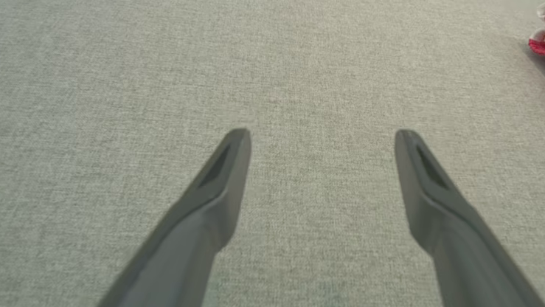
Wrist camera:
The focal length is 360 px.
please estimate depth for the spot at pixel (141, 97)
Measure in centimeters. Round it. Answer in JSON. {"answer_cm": 20}
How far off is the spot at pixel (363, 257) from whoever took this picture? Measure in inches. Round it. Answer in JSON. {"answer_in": 6}
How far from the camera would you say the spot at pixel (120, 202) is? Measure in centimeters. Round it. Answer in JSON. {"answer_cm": 16}
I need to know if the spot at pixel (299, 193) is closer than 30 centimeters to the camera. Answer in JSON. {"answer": true}
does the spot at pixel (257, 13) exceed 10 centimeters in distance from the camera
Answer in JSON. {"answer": true}
